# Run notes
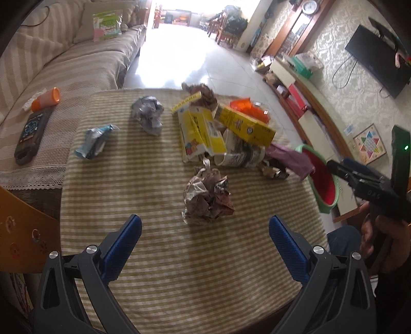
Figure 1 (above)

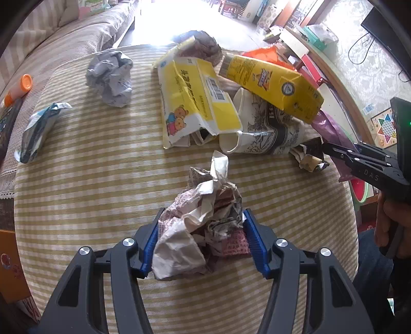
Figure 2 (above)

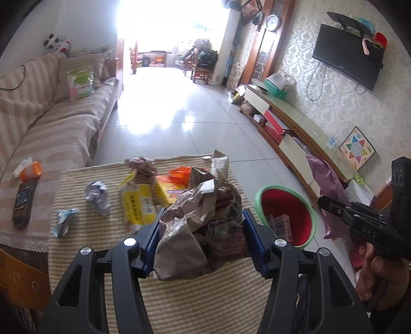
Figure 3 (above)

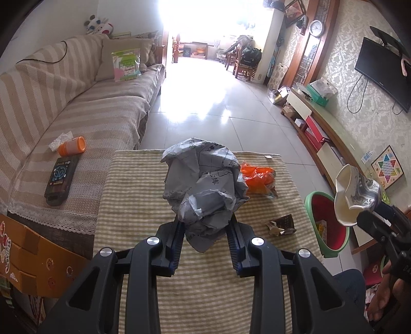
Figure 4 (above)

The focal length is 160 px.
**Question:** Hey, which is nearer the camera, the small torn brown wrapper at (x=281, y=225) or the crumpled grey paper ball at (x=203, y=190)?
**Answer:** The crumpled grey paper ball

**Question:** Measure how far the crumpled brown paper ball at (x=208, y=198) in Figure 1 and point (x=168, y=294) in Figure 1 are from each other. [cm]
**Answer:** ~14.9 cm

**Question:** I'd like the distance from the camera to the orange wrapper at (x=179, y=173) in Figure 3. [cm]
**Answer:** ~34.5 cm

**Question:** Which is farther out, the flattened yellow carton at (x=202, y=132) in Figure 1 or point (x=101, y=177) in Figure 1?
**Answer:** The flattened yellow carton at (x=202, y=132) in Figure 1

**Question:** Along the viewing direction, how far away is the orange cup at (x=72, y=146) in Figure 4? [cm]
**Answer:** ~40.2 cm

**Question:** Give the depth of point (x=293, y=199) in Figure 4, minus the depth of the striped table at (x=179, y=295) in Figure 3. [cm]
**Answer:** 17.1 cm

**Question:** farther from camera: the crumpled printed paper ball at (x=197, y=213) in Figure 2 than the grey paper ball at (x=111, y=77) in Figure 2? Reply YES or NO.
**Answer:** NO

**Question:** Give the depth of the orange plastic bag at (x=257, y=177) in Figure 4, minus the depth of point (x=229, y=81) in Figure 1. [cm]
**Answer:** -104.5 cm

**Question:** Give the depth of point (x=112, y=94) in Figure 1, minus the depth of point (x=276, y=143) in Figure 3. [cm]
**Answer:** -112.1 cm

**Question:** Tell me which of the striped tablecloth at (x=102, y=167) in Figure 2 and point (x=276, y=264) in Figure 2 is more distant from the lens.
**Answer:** The striped tablecloth at (x=102, y=167) in Figure 2

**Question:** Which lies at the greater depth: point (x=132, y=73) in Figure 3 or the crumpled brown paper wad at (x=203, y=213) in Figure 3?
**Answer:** Point (x=132, y=73) in Figure 3

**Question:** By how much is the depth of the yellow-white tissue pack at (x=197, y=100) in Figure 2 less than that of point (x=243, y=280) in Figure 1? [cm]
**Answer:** 5.9 cm

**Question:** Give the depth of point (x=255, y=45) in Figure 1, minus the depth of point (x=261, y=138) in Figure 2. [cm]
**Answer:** 195.4 cm

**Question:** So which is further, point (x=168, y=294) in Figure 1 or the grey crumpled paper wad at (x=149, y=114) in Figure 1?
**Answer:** The grey crumpled paper wad at (x=149, y=114) in Figure 1

